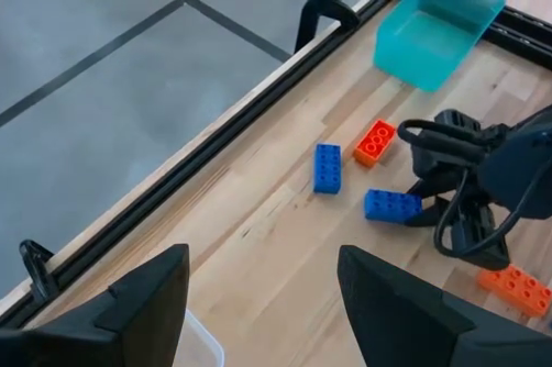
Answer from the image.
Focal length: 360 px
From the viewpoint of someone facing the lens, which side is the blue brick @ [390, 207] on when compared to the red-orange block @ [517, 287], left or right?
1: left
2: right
2: right

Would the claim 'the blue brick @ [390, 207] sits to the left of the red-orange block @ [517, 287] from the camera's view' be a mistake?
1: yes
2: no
2: no

